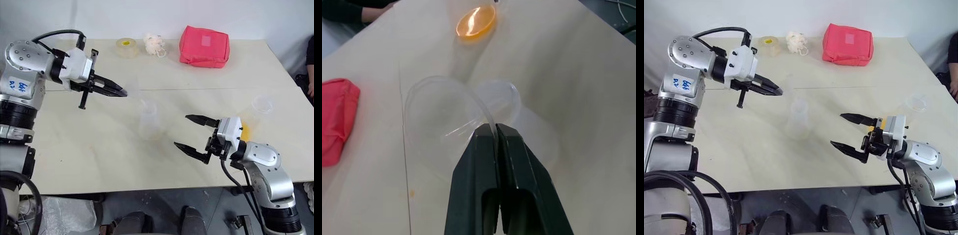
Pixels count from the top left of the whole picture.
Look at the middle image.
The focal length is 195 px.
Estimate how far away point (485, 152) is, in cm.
6.8
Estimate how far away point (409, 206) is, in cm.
30.9
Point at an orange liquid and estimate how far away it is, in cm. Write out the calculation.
Position in the image: (475, 22)
Edges: (458, 36), (495, 10)
Size in the image = √((495 - 458)² + (36 - 10)²) = 45 px
Actual size ≈ 9.8 cm
Distance = focal length × actual size / size in the image = 195 × 9.8 / 45 = 42.5 cm
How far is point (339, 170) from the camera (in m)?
0.441
